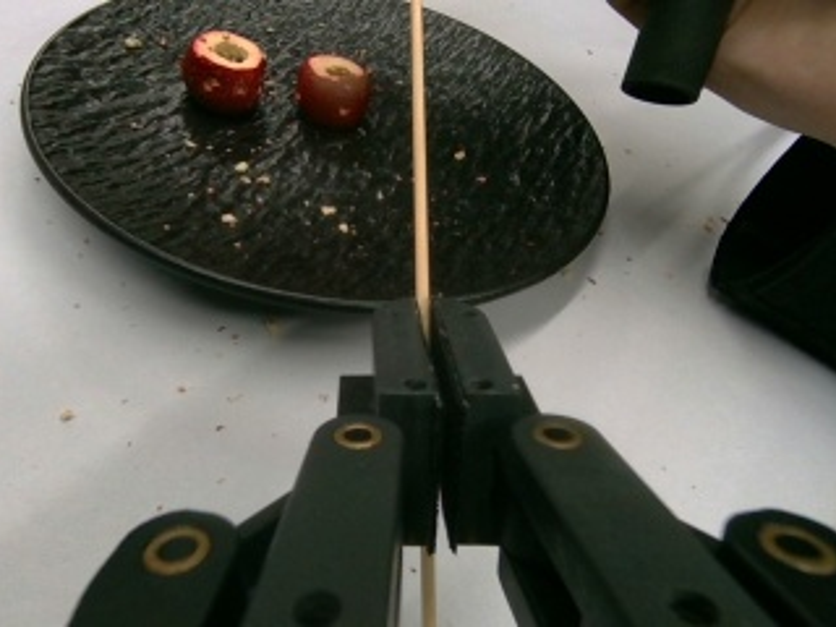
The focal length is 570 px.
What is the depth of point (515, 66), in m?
0.259
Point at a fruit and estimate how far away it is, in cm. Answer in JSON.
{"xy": [225, 58], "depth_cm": 20.2}
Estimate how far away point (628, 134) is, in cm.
28.1
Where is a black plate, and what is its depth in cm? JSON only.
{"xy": [139, 158], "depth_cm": 18.0}
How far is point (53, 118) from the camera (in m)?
0.174
